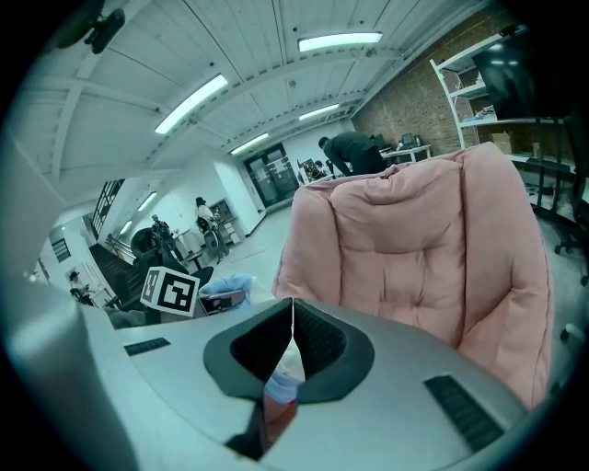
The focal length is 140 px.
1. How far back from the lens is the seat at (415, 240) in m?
about 0.28m
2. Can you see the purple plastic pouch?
no
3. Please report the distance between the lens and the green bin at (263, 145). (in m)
This photo doesn't show any green bin.
